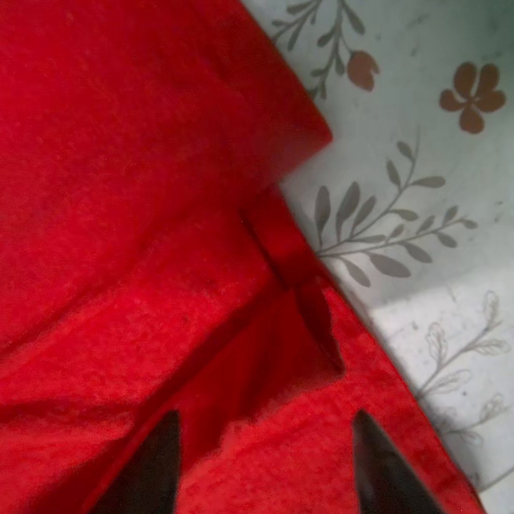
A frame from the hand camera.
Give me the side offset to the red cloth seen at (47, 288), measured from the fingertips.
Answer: Left by 8.3 cm
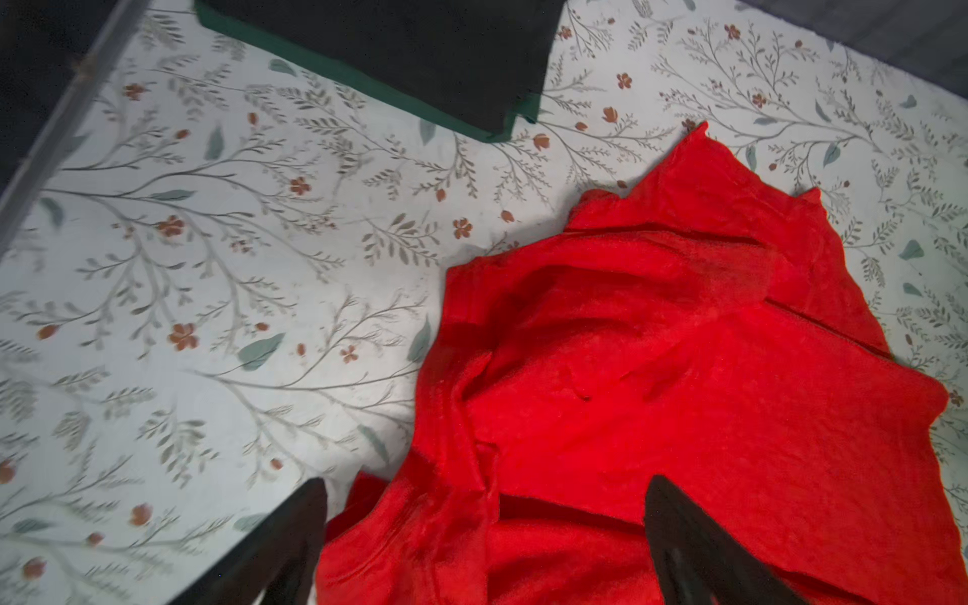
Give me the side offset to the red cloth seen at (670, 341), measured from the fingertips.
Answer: Right by 13.1 cm
